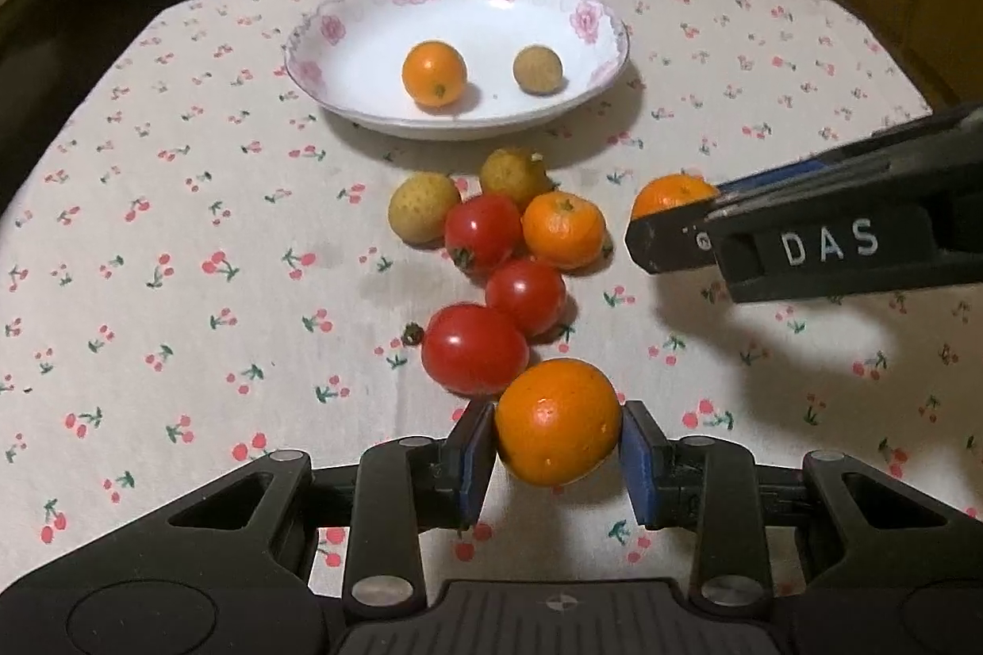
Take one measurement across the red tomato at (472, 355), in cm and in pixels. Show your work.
Real size ~ 3.0 cm
Opposite edges: (459, 394), (490, 309)
Size in pixels = sqrt((490 - 459)**2 + (394 - 309)**2) = 90 px
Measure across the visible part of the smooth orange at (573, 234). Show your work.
Real size ~ 3.4 cm
Opposite edges: (524, 210), (602, 248)
Size in pixels = sqrt((602 - 524)**2 + (248 - 210)**2) = 87 px
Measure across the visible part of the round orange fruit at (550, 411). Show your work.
Real size ~ 3.0 cm
Opposite edges: (529, 368), (583, 475)
Size in pixels = sqrt((583 - 529)**2 + (475 - 368)**2) = 120 px
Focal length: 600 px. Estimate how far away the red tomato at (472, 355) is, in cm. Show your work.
Depth = focal length * real size / size in pixels = 600 * 3.0 / 90 = 20.0 cm
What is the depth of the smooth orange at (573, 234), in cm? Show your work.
Depth = focal length * real size / size in pixels = 600 * 3.4 / 87 = 23.4 cm
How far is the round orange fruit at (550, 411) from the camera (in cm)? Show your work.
Depth = focal length * real size / size in pixels = 600 * 3.0 / 120 = 15.0 cm
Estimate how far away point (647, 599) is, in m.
0.06
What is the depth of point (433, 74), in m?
0.27
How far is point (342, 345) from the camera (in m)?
0.21
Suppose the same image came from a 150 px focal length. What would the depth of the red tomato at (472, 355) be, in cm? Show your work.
Depth = focal length * real size / size in pixels = 150 * 3.0 / 90 = 5.0 cm
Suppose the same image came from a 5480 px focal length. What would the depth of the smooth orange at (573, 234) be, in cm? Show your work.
Depth = focal length * real size / size in pixels = 5480 * 3.4 / 87 = 214.2 cm
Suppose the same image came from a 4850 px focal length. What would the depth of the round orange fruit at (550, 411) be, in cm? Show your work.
Depth = focal length * real size / size in pixels = 4850 * 3.0 / 120 = 121.2 cm
